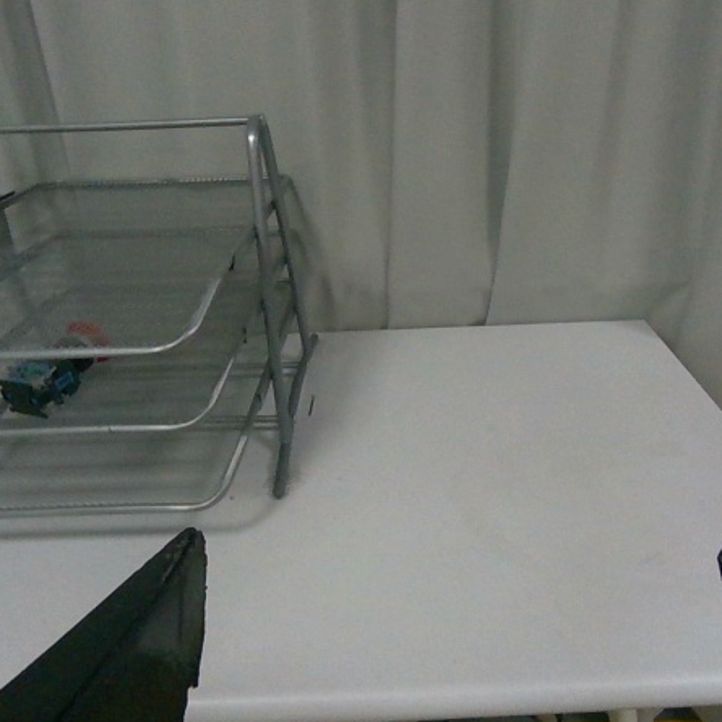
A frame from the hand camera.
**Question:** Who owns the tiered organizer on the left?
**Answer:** The photo can't tell me who owns it.

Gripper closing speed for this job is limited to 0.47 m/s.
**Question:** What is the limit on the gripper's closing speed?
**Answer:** 0.47 m/s

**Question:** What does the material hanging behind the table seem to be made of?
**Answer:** Fabric, like a curtain

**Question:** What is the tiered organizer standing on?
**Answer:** The white table

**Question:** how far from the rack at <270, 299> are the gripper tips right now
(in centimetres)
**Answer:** About 43.7 cm.

